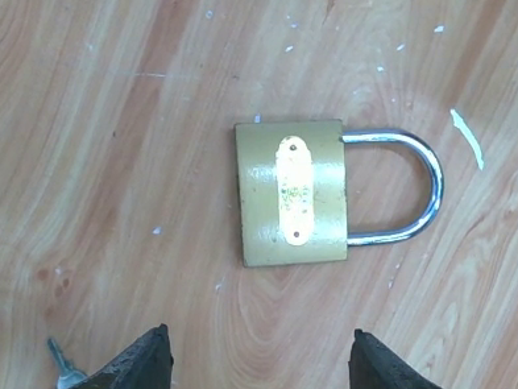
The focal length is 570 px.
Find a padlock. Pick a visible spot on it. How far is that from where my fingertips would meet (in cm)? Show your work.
Where the fingertips would meet: pixel (260, 341), depth ~ 14.9 cm
Padlock: pixel (295, 232), depth ~ 26.6 cm
Forward = object depth - fingertip depth = 26.6 - 14.9 = 11.7 cm
Right of the fingertips ~ 1.5 cm
Down from the fingertips ~ -3.7 cm
Total distance = sqrt(forward**2 + right**2 + down**2) = sqrt(11.7**2 + 1.5**2 + (-3.7)**2) = 12.4 cm
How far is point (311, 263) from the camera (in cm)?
27.6
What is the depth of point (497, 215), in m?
0.293
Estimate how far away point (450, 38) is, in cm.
27.8
